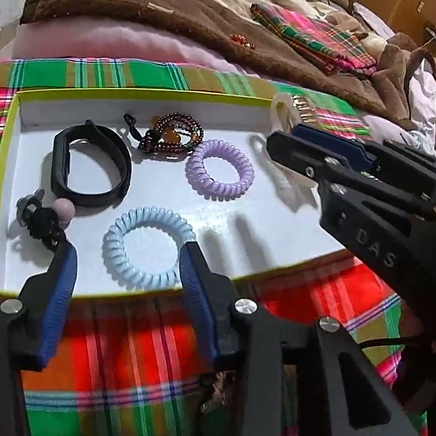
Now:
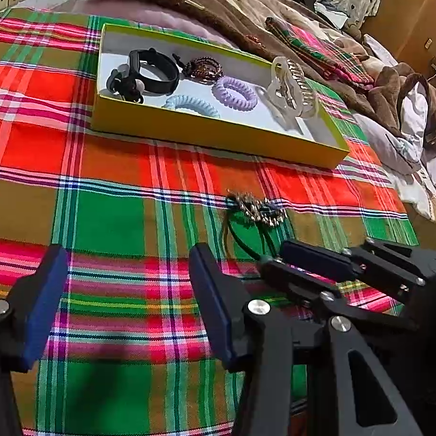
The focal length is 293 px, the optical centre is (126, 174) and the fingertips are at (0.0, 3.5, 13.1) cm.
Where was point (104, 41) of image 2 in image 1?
[22, 117]
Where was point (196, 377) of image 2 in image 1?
out of view
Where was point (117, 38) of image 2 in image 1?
[40, 108]
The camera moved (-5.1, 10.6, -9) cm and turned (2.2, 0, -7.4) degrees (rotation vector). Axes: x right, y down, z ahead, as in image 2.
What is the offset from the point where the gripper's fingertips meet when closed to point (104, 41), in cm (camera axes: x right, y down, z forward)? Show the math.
In image 1: (22, 117)
Lens distortion: too large to triangulate
Depth by eye ≈ 31.1 cm
Right of the camera ≈ -2.4 cm
Down from the camera ≈ -15.3 cm
From the fingertips = (right, down, depth) − fingertips = (-2.4, -15.3, 31.1) − (0.0, 3.5, 13.1) = (-2.4, -18.8, 18.0) cm
Is that point where the fingertips would close? no
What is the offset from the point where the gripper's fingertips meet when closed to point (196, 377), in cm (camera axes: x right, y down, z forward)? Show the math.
In image 1: out of view, so can't triangulate
Depth by eye ≈ 12.8 cm
Right of the camera ≈ 3.8 cm
Down from the camera ≈ 11.0 cm
From the fingertips = (right, down, depth) − fingertips = (3.8, 11.0, 12.8) − (0.0, 3.5, 13.1) = (3.8, 7.5, -0.3) cm
Is that point where the fingertips would close? no
